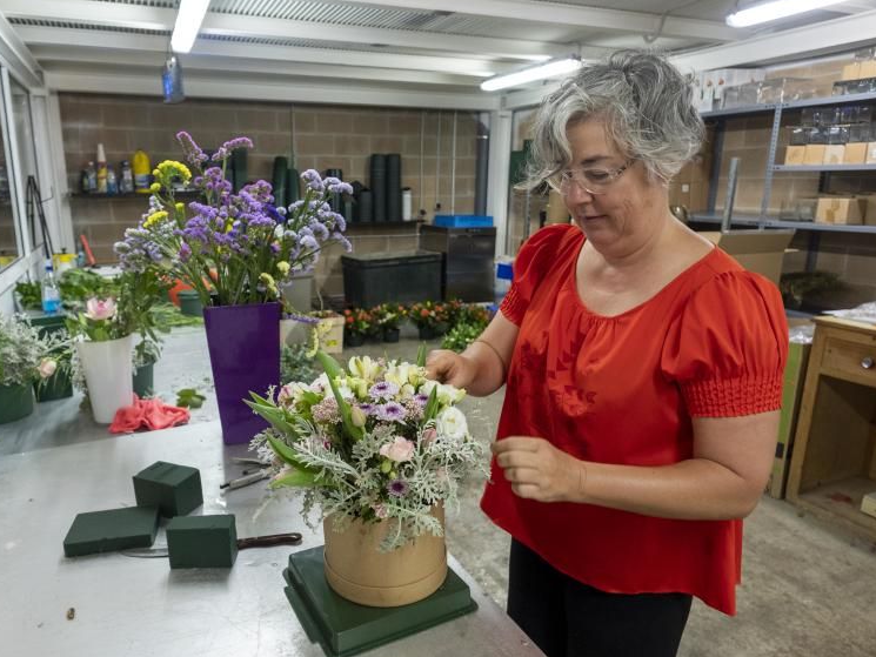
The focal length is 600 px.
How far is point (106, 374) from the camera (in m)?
1.670
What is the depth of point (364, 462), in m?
0.807
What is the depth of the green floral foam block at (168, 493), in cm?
115.5
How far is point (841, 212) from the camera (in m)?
3.707
